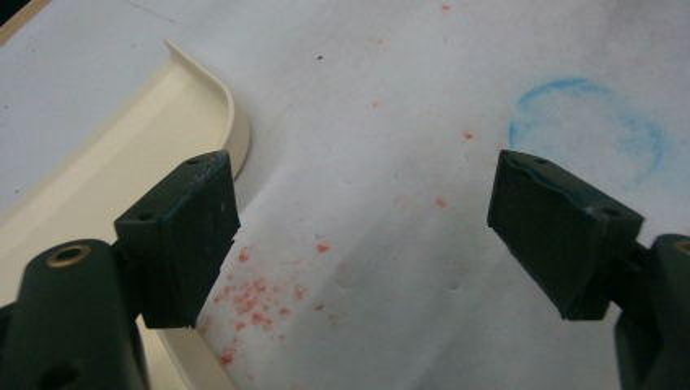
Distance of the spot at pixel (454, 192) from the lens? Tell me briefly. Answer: Around 5 inches.
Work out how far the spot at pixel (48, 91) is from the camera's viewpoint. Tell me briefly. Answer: Close to 9 inches.
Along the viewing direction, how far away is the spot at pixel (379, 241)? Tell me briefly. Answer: Looks like 5 inches.
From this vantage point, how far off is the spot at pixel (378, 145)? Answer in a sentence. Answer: That's 6 inches.
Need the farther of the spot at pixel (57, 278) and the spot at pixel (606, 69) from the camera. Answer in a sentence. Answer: The spot at pixel (606, 69) is more distant.
